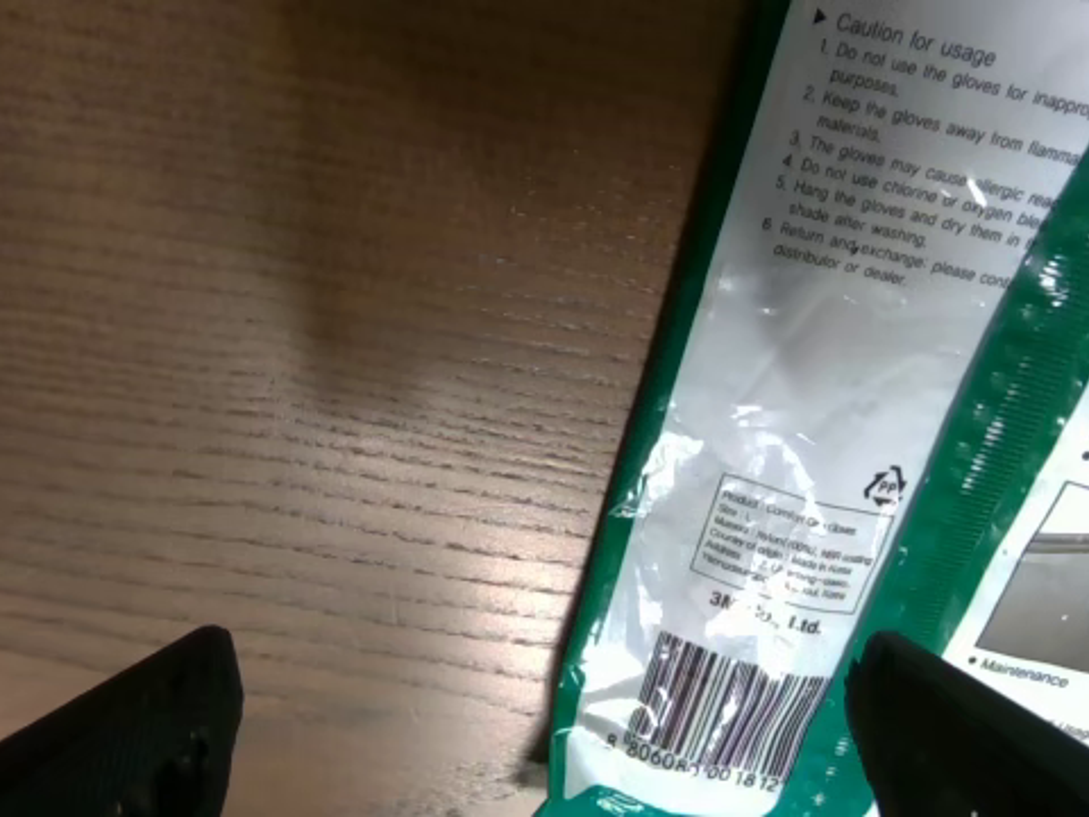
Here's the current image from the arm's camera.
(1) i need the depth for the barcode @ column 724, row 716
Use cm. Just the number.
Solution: 15.2
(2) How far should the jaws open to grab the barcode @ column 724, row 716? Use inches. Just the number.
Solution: 1.4
